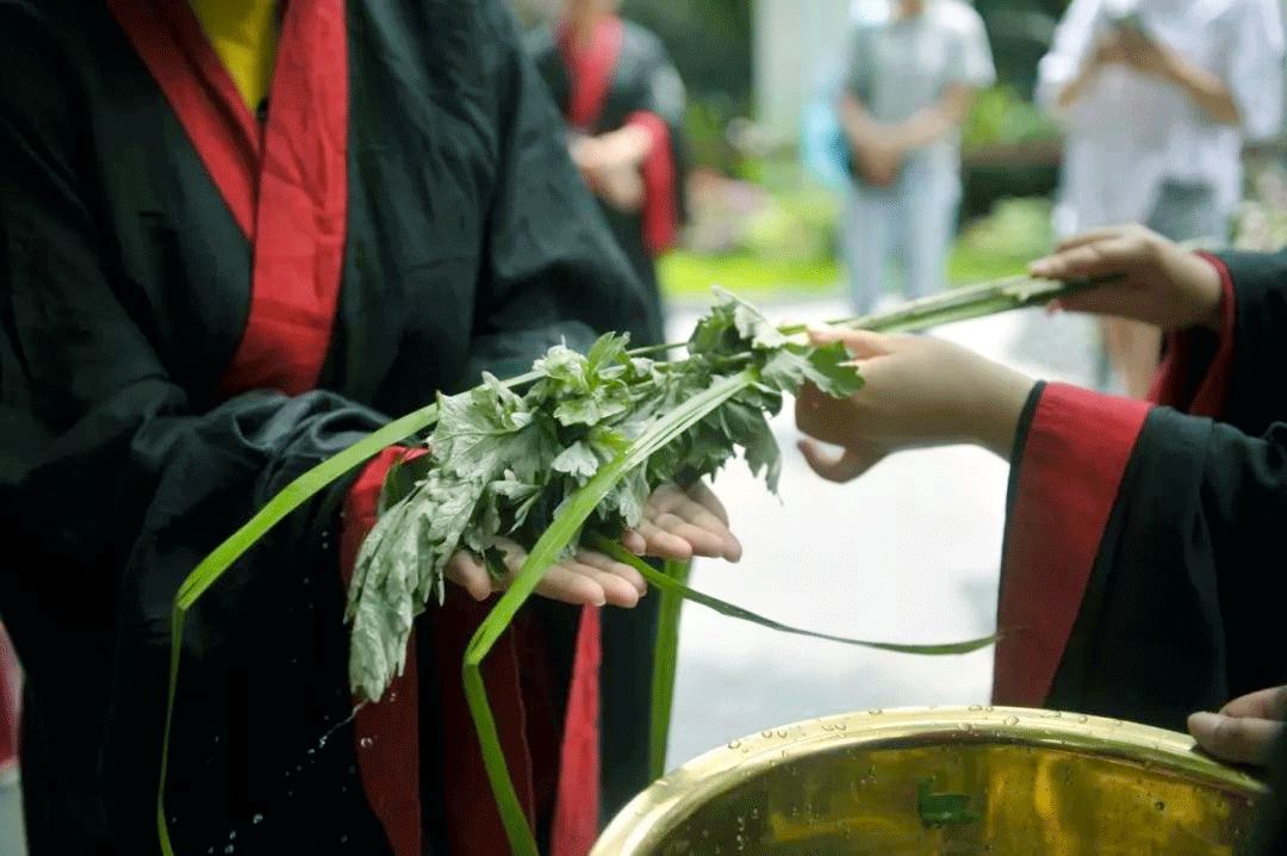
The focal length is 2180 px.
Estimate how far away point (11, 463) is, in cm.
152.9
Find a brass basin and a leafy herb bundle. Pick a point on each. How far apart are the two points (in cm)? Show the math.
Brass basin: at (946, 789), depth ≈ 123.9 cm
Leafy herb bundle: at (561, 456), depth ≈ 127.4 cm
Offset across the image ≈ 29.0 cm
Depth offset = 127.4 - 123.9 = 3.5 cm
Total distance = sqrt(offset across the image^2 + depth offset^2) = sqrt(29.0^2 + 3.5^2) = 29.2 cm
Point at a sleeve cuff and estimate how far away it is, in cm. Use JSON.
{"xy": [1057, 528], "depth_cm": 145.2}
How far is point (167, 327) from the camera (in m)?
1.583
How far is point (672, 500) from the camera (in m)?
1.397
